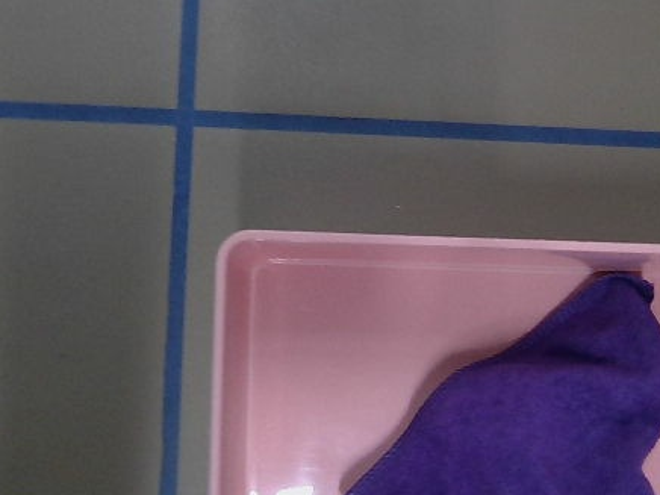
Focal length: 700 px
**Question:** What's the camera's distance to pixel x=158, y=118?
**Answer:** ~40.7 centimetres.

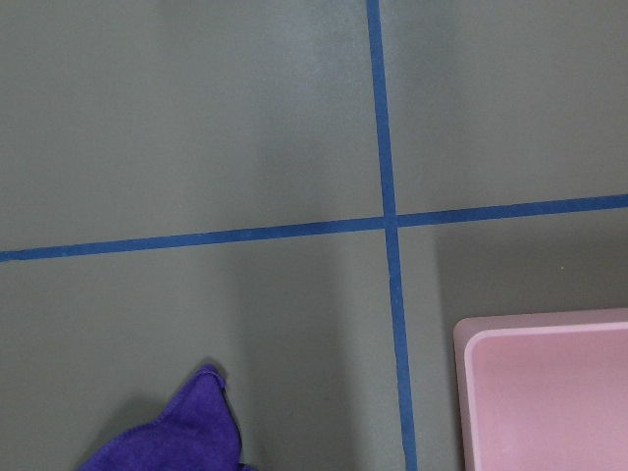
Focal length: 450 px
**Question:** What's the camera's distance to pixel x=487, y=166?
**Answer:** ~35.7 centimetres.

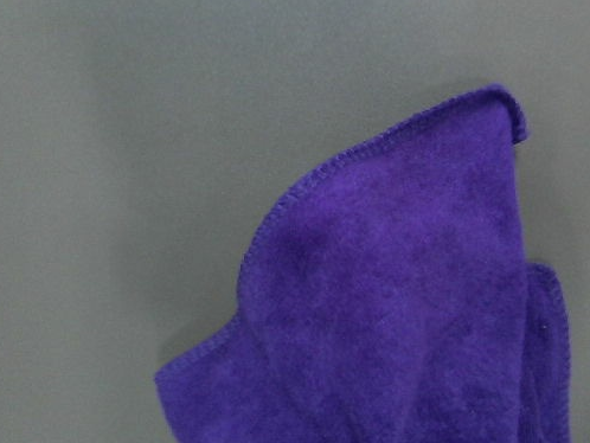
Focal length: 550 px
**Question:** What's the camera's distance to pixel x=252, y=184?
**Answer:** ~22.3 centimetres.

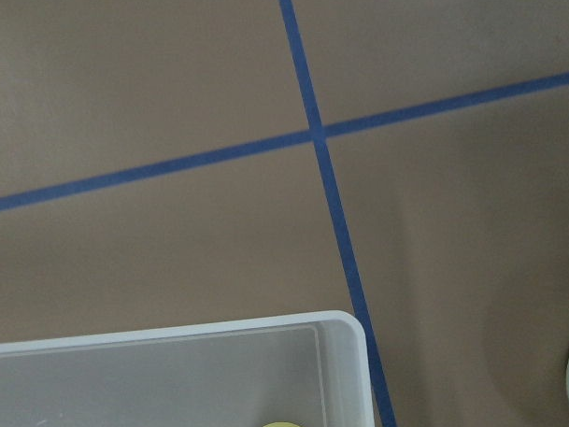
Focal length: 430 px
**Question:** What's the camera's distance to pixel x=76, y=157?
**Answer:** ~32.6 centimetres.

